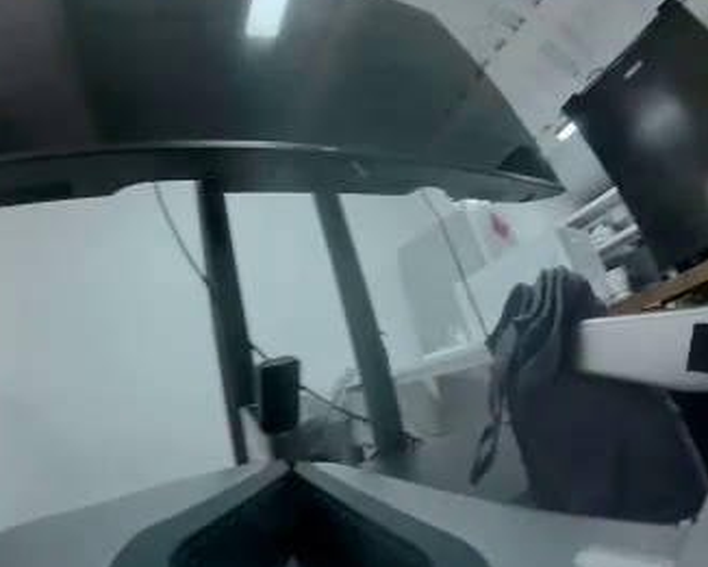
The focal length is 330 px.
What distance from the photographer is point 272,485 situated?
0.284ft

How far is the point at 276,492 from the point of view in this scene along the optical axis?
0.087 m

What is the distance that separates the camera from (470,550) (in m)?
0.057

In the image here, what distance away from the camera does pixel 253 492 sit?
3.09 inches

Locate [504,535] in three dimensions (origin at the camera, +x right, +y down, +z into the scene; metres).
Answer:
(0.037, 0.054, 0.062)

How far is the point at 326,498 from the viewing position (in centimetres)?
8.3

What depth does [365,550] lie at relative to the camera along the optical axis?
0.227ft

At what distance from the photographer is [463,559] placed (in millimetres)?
54

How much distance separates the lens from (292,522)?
89 mm

